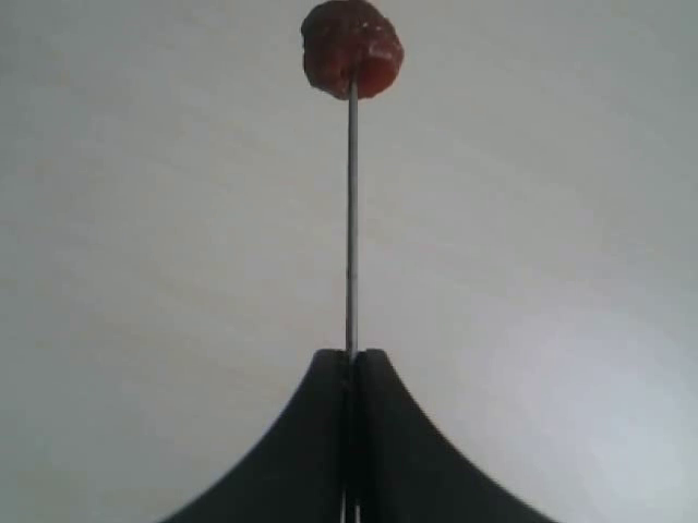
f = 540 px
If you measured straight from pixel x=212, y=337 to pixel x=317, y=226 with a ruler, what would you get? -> The distance is about 8.3 cm.
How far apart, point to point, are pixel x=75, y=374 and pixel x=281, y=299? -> Close to 10.4 cm.
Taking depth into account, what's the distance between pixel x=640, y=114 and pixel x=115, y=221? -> Approximately 34.8 cm.
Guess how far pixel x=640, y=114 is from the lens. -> It's 38.0 cm away.
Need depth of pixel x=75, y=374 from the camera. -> 25.7 cm.
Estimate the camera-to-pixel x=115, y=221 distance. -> Close to 26.8 cm.
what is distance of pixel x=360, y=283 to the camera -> Close to 30.7 cm.
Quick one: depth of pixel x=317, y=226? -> Around 30.3 cm.
